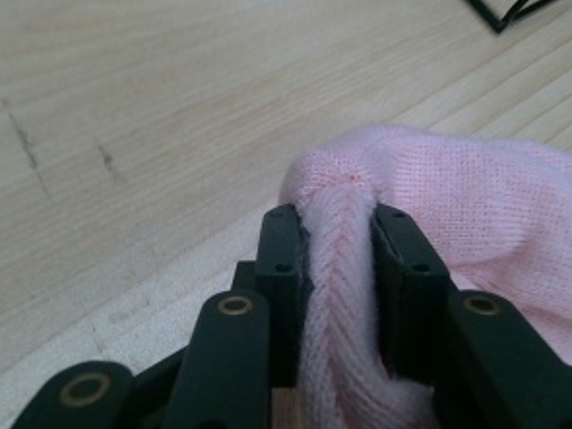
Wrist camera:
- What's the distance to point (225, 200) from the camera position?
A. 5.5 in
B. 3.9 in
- A. 5.5 in
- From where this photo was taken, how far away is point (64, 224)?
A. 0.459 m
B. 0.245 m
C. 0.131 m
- C. 0.131 m
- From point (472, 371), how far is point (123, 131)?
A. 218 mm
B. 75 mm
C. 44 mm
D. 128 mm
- D. 128 mm
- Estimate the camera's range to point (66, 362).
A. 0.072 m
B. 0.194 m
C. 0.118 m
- C. 0.118 m
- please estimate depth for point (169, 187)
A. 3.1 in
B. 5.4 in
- B. 5.4 in
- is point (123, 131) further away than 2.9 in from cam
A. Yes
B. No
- A. Yes
